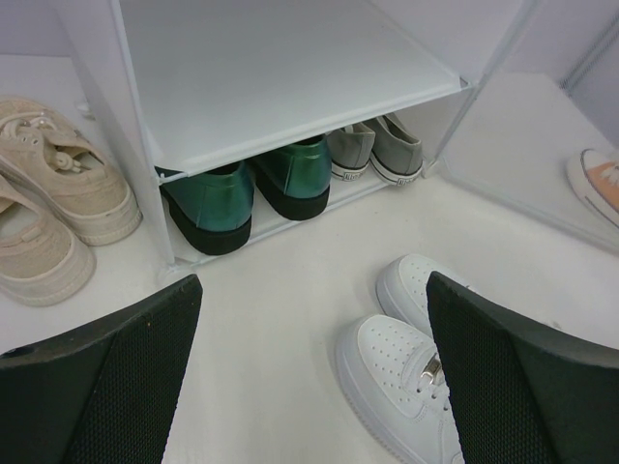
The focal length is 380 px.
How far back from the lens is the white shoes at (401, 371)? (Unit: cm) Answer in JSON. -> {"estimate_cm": 34.3}
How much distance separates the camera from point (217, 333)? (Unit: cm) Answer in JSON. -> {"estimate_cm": 39.0}
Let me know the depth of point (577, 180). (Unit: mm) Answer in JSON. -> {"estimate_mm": 628}
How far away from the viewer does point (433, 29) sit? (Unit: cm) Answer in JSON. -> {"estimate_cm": 49.0}
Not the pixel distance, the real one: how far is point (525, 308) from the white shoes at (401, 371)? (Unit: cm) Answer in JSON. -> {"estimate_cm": 23.6}
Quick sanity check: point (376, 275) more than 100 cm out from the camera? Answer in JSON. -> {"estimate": false}
